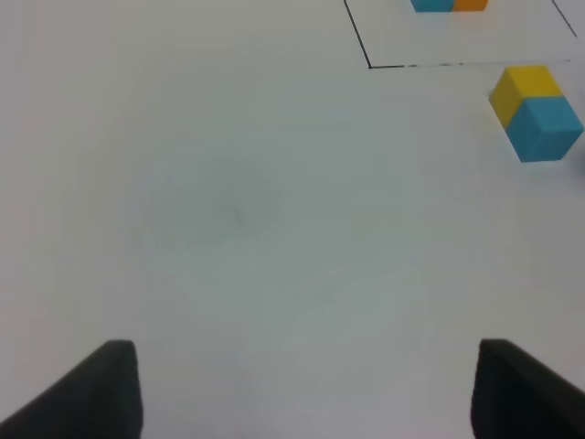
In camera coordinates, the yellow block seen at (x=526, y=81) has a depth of 19.1 in.
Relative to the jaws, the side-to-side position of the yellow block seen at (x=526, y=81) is 7.8 in right.
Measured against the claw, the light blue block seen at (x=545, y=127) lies right.
